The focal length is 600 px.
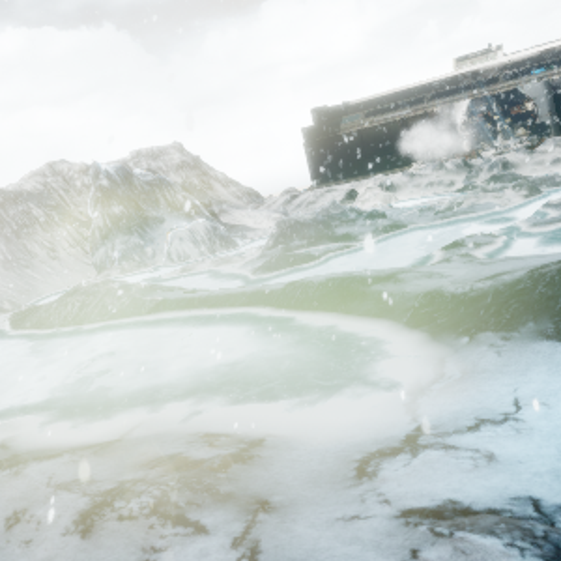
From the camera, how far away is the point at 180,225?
26.4 m

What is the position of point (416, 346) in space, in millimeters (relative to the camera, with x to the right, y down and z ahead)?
(1835, 909, 9209)

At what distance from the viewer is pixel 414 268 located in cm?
1271

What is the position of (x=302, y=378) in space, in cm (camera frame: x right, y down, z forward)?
(24, 144, 931)

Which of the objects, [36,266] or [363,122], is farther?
[363,122]

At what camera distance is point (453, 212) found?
20.6 m

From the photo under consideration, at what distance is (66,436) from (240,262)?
493 inches

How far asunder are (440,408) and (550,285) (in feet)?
9.84

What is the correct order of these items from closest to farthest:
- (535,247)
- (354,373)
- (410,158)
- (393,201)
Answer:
1. (354,373)
2. (535,247)
3. (393,201)
4. (410,158)

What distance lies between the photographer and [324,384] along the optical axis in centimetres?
883

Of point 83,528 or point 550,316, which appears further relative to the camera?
point 550,316

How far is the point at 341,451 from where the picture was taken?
634cm

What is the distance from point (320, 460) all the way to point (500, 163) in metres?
24.4

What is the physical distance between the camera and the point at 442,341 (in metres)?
9.05

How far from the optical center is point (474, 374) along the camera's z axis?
7727 millimetres

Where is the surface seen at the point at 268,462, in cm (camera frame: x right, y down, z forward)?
(-17, 179, 621)

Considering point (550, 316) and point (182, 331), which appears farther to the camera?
point (182, 331)

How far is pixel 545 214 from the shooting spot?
59.1ft

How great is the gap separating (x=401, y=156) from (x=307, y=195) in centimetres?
587

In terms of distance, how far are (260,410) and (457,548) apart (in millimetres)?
4096

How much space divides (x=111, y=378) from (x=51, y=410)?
176 centimetres

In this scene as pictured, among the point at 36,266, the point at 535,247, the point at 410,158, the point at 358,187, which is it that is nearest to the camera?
the point at 535,247

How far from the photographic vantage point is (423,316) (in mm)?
10069
